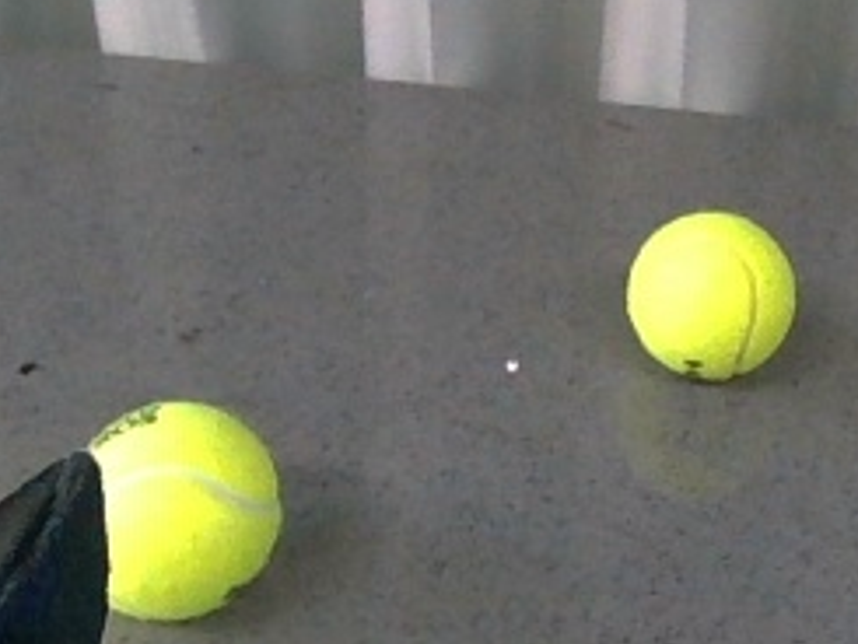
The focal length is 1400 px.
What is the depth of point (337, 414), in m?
0.536
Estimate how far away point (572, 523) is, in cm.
49.2
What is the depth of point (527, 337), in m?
0.584
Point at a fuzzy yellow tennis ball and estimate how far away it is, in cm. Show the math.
Location: (716, 281)
Endpoints: (710, 211), (710, 379)
Apparent span = 379 - 211 = 168 px
True span ≈ 6.6 cm
Distance from the camera = focal length · true span / apparent span = 1400 · 6.6 / 168 = 55.0 cm
